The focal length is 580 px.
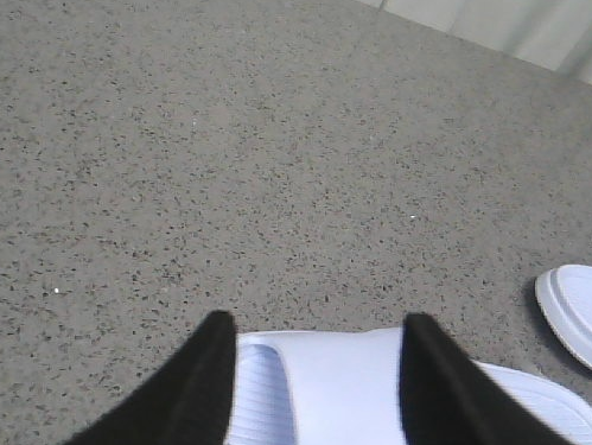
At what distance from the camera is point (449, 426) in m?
0.09

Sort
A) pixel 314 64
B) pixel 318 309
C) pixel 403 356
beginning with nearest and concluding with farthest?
1. pixel 403 356
2. pixel 318 309
3. pixel 314 64

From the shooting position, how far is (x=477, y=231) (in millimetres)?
422

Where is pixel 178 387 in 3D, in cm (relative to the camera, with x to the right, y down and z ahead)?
(-1.6, 2.3, 8.5)

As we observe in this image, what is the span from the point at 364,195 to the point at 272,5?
229mm

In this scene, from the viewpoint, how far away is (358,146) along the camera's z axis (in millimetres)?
435

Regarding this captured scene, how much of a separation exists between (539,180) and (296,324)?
0.31 metres

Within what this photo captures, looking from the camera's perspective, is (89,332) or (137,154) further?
(137,154)

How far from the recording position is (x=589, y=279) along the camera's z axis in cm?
38.9

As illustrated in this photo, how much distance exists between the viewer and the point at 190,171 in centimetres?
35.0

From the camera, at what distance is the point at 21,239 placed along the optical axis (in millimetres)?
280

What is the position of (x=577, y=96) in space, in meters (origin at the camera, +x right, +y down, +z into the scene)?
(0.335, -0.150, 0.679)

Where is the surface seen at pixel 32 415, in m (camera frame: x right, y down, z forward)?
(-0.100, 0.073, 0.234)

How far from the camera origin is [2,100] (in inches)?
13.01

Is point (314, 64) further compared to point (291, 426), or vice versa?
point (314, 64)

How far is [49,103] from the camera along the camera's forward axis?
34.2 cm

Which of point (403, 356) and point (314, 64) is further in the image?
point (314, 64)

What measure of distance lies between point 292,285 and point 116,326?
96 millimetres

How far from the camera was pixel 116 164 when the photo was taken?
1.090 ft

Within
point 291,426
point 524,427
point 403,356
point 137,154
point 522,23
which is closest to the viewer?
point 524,427

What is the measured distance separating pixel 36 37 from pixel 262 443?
0.939ft

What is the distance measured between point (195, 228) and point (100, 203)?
50 mm

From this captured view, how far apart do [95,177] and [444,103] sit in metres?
0.34
